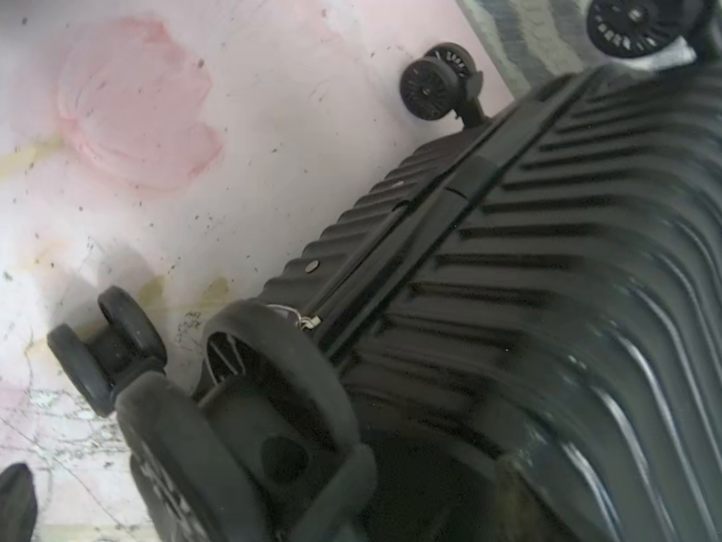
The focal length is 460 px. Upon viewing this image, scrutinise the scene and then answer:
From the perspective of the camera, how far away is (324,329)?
0.614 feet

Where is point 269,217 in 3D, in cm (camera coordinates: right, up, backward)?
(-6.8, 3.7, -33.0)

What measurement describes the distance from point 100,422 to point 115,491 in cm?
3.8

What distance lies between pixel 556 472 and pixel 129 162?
0.255 meters

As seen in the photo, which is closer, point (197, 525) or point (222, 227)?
point (197, 525)

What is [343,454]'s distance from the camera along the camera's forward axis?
109 millimetres

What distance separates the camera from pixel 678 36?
280 mm

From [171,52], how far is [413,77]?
8.02 inches

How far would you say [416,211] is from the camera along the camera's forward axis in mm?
231

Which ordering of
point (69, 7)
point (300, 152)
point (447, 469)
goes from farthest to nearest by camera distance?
1. point (300, 152)
2. point (69, 7)
3. point (447, 469)

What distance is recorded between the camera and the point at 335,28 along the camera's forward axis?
37.7 cm

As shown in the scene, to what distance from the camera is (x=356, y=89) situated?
1.280ft

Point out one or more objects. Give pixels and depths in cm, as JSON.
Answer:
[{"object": "double caster", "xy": [242, 397], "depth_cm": 11.3}]

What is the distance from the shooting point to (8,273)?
22.0cm

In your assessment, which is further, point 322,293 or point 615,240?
point 322,293

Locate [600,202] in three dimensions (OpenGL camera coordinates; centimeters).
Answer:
(8.9, 2.6, -19.9)

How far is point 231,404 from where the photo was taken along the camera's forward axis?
11.2cm

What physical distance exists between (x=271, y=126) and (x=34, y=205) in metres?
0.170
